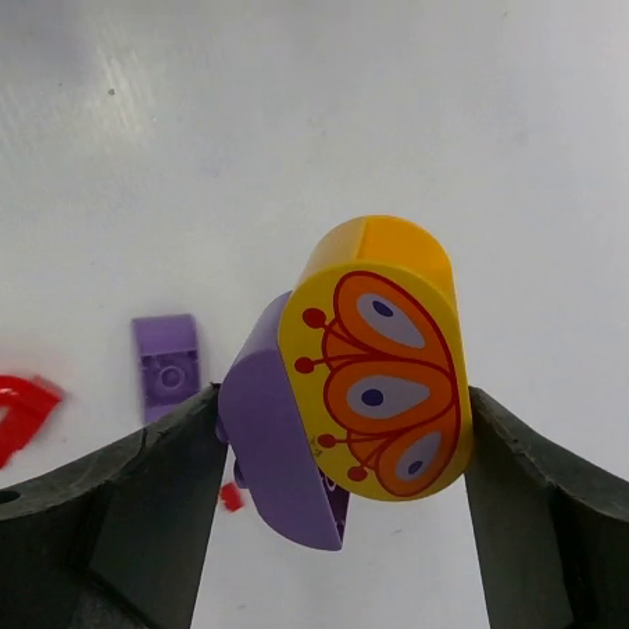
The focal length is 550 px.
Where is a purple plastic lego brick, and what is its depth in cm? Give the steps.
Position in the image: (164, 339)
Opposite edges: (140, 370), (197, 364)
Size in the image = sqrt((197 - 140)^2 + (370 - 364)^2) = 57 px
Physical size ≈ 2.9 cm
Depth = focal length * physical size / size in the image = 550 * 2.9 / 57 = 28.0 cm
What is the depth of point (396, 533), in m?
0.410
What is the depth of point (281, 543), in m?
0.365
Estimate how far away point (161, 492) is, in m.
0.100
